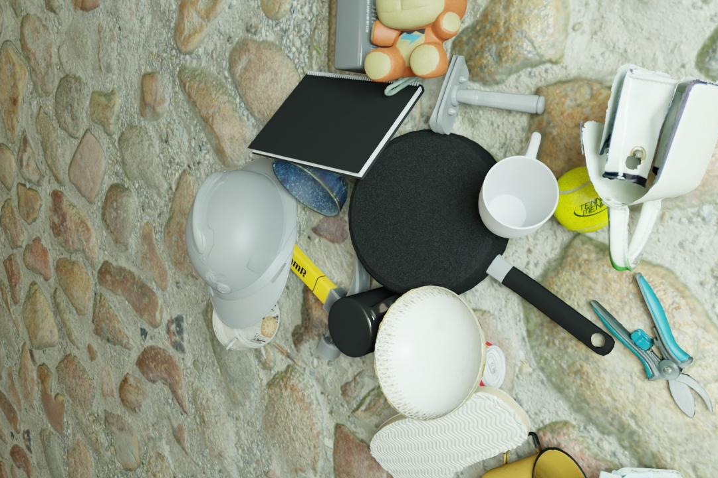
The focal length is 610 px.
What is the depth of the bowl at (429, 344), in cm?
67.3
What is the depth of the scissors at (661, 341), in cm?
60.5
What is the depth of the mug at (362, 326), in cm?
78.9
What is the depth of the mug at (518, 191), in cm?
61.5
